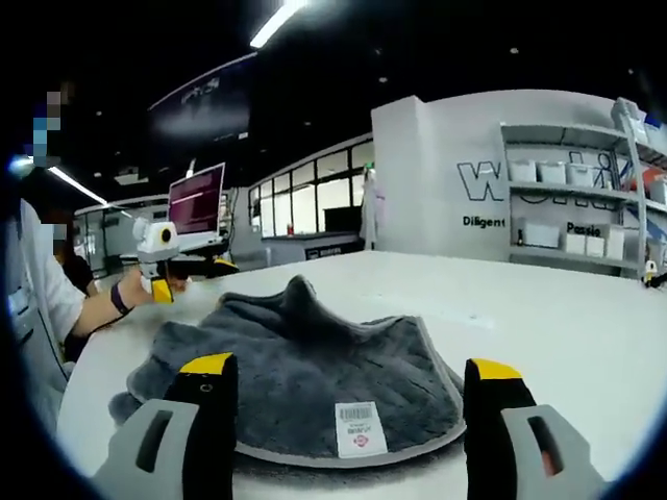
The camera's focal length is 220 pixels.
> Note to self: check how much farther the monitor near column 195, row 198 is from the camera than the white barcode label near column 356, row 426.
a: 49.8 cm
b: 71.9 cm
a: 49.8 cm
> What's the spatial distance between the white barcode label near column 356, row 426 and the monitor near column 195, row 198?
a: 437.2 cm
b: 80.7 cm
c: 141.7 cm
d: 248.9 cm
b: 80.7 cm
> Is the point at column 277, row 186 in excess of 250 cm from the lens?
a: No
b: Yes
b: Yes
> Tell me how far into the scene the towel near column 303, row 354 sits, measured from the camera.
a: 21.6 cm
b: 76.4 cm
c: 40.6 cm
a: 21.6 cm
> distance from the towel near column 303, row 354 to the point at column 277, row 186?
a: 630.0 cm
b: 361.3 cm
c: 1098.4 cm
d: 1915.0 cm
a: 630.0 cm
